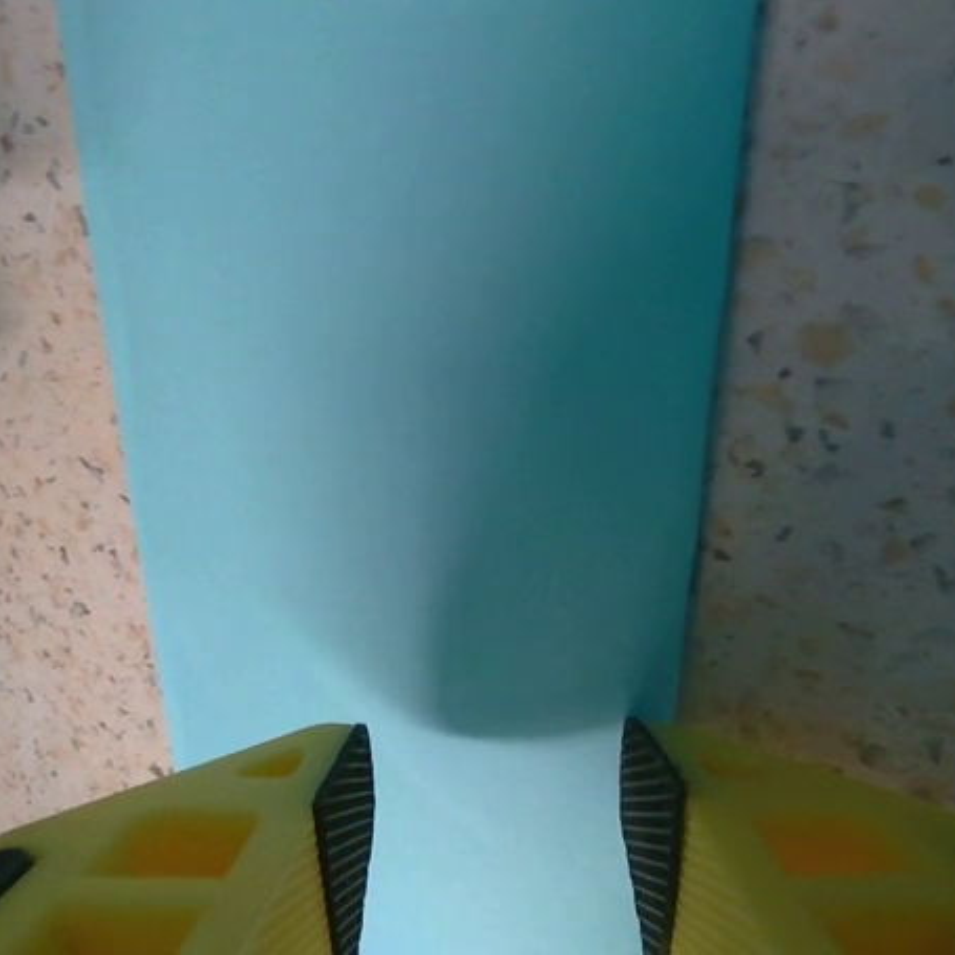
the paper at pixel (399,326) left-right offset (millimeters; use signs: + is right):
-12
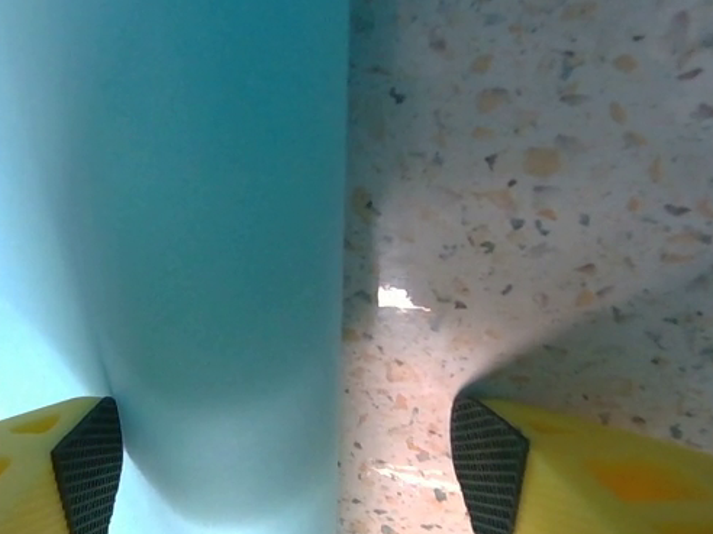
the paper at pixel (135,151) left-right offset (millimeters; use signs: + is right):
-25
